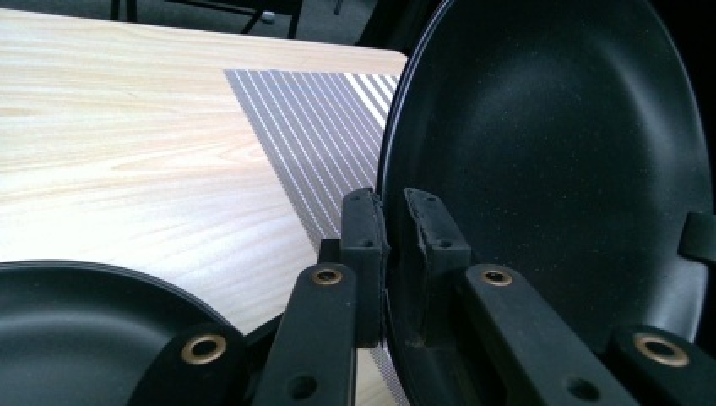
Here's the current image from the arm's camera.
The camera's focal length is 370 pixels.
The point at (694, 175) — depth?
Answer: approximately 7.2 inches
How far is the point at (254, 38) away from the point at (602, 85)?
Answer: approximately 14.3 inches
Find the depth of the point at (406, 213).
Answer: approximately 3.9 inches
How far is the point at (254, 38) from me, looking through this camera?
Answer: approximately 16.4 inches
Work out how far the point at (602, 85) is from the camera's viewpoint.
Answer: approximately 6.8 inches
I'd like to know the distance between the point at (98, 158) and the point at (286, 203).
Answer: approximately 5.2 inches
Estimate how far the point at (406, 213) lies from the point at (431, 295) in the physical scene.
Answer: approximately 1.1 inches
